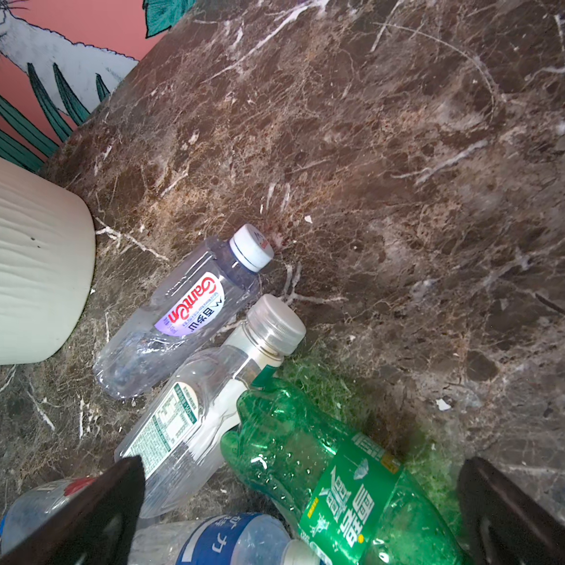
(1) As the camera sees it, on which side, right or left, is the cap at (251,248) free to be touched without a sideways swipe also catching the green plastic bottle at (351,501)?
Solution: left
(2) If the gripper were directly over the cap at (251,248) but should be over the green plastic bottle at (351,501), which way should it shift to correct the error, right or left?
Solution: right
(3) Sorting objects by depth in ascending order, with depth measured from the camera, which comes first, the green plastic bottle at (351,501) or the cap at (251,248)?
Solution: the green plastic bottle
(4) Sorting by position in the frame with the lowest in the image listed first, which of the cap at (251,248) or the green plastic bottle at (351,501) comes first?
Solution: the green plastic bottle
